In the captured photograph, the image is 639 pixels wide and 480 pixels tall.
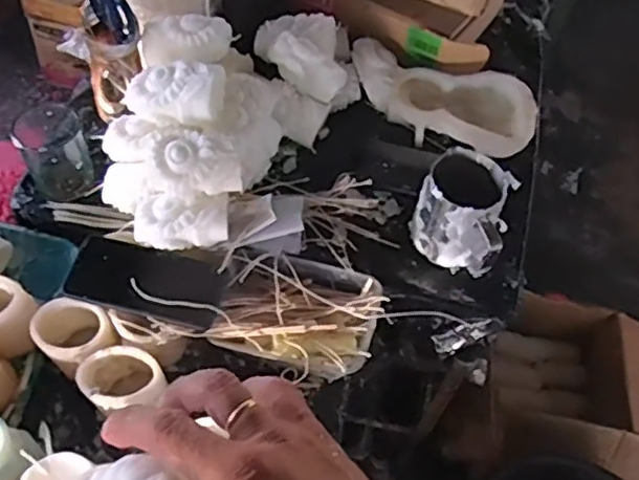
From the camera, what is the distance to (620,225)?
1642 millimetres

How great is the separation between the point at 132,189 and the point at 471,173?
0.371 m

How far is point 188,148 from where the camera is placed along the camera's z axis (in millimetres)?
670

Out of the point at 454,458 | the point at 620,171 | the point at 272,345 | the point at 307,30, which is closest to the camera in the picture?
the point at 272,345

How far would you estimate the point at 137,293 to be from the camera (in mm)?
661

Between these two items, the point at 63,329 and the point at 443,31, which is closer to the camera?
the point at 63,329

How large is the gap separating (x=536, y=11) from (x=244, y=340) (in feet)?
2.200

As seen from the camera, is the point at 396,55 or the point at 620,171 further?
the point at 620,171

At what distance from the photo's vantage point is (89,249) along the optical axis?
677mm

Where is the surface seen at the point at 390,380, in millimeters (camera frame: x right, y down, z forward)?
(122, 243, 1147)

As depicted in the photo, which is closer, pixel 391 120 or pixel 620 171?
pixel 391 120

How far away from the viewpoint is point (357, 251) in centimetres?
74.7

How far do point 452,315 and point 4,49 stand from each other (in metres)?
1.676

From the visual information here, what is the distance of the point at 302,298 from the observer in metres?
0.697

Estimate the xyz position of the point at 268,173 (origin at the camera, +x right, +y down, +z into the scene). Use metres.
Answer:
(-0.062, -0.081, 0.813)

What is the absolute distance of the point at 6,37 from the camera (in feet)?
6.165

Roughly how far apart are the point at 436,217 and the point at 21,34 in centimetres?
162.1

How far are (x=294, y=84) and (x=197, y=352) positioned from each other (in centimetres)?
33.8

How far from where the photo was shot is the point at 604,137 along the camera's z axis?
5.875 ft

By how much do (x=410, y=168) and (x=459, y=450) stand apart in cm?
63.2

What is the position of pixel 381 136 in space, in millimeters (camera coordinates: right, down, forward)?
(80, -133, 856)

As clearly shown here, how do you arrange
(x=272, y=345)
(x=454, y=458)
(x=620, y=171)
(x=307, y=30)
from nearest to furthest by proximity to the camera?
(x=272, y=345), (x=307, y=30), (x=454, y=458), (x=620, y=171)

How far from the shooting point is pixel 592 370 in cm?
133.5
